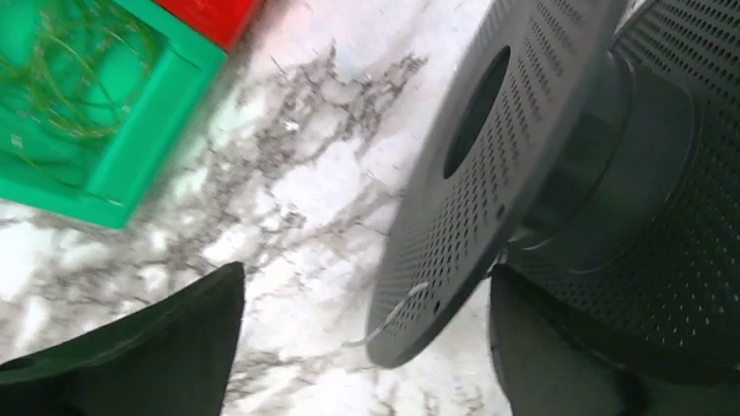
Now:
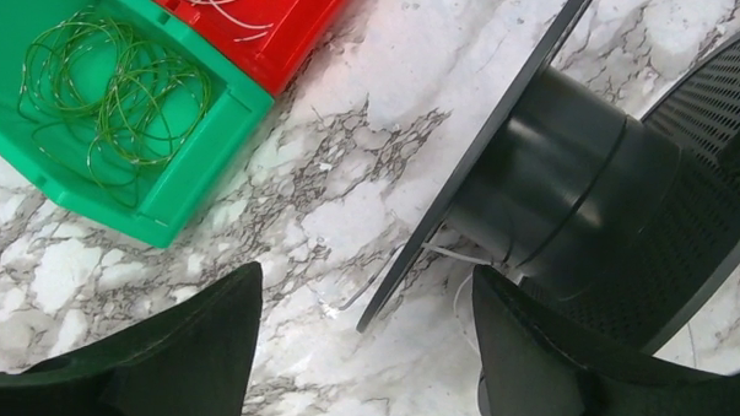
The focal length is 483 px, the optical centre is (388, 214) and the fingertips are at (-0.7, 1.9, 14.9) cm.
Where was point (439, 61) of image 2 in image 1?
out of view
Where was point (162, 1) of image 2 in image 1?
out of view
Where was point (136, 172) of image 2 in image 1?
[81, 143]
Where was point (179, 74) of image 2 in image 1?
[116, 27]
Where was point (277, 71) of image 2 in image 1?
[228, 20]
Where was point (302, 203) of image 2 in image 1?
[270, 168]
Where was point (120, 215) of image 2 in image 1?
[65, 198]
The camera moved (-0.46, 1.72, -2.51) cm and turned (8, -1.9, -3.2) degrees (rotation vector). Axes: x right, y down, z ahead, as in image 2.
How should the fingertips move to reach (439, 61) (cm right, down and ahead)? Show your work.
Same point in image 1: out of view, so can't triangulate
Estimated depth ≈ 33.2 cm
Right of the camera = (x - centre x) × depth / focal length = (439 - 388) × 33.2 / 483 = 3.5 cm
Down from the camera = (y - centre y) × depth / focal length = (61 - 214) × 33.2 / 483 = -10.5 cm
From the fingertips = (right, down, depth) - fingertips = (3.5, -10.5, 33.2) - (-0.7, 1.9, 14.9) = (4.2, -12.4, 18.3) cm
Would closing now pinch that exact spot? no
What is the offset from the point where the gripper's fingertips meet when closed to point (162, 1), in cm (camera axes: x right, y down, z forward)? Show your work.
Same point in image 1: out of view, so can't triangulate
Estimated depth ≈ 26.7 cm
Right of the camera ≈ -12.6 cm
Down from the camera ≈ -11.9 cm
From the fingertips = (right, down, depth) - fingertips = (-12.6, -11.9, 26.7) - (-0.7, 1.9, 14.9) = (-11.9, -13.8, 11.8) cm
Would closing now pinch that exact spot? no
